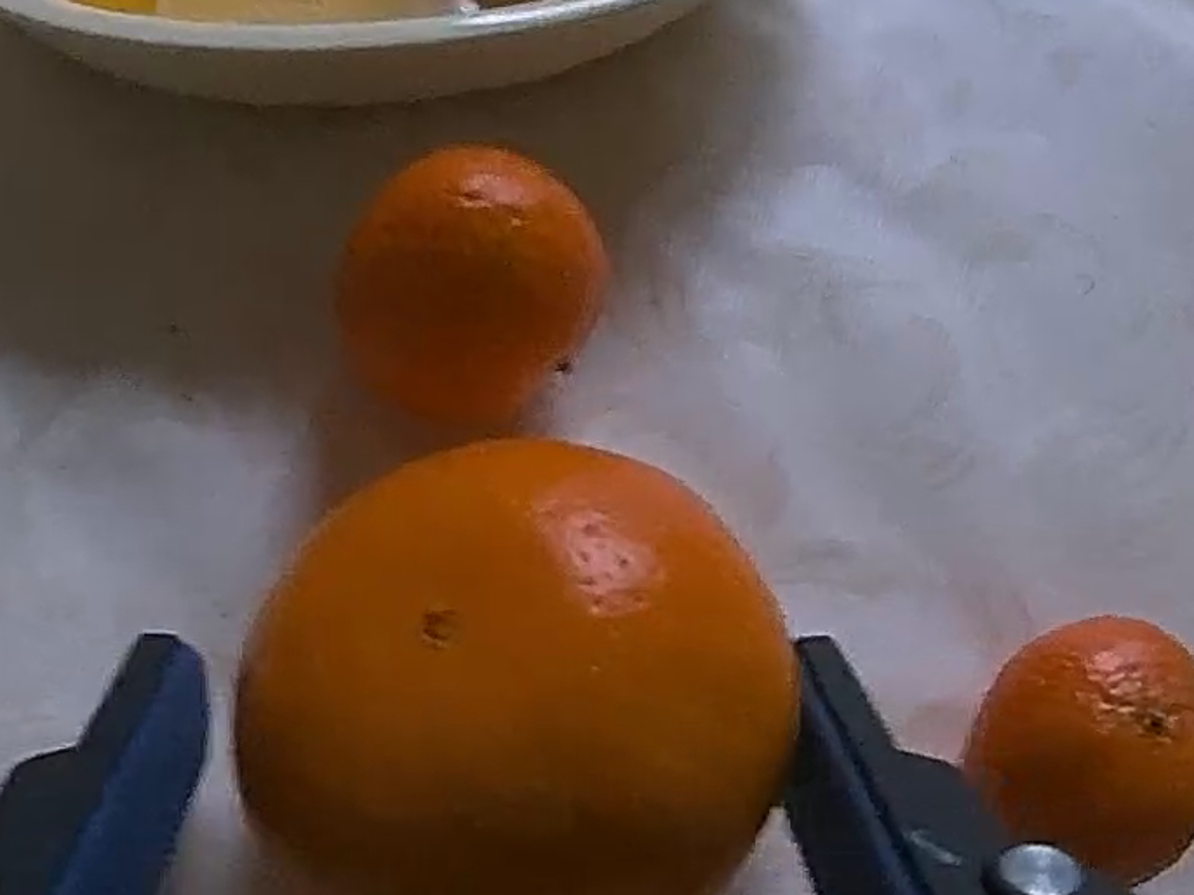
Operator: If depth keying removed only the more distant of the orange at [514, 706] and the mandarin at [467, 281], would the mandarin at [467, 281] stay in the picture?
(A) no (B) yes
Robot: (A)
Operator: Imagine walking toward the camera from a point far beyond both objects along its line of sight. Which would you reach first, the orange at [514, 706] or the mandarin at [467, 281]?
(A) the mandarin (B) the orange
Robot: (A)
